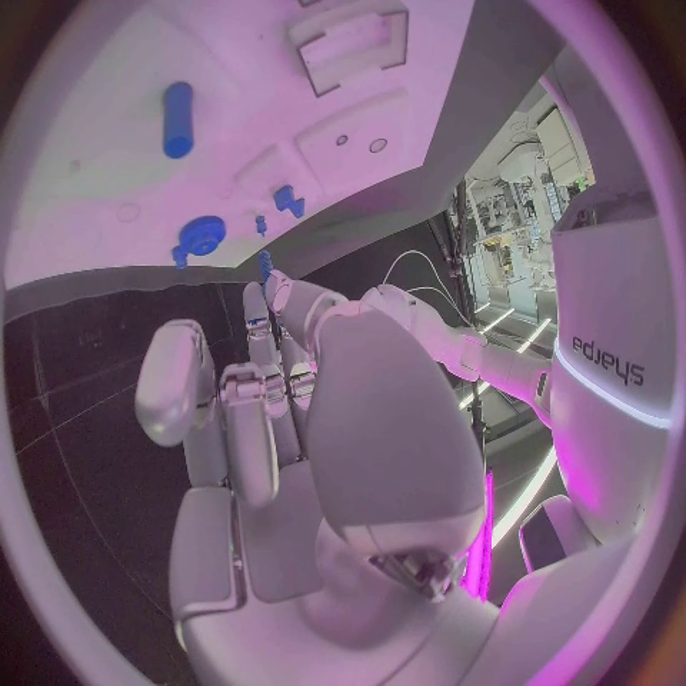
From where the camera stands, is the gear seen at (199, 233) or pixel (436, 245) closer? The gear seen at (199, 233)
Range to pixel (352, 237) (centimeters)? Approx. 54.3 cm
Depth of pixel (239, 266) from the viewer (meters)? Approx. 0.384 m
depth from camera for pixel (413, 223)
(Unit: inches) Approx. 23.5 in
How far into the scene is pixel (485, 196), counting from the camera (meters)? Approx. 2.067 m
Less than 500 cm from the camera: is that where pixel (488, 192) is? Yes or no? Yes
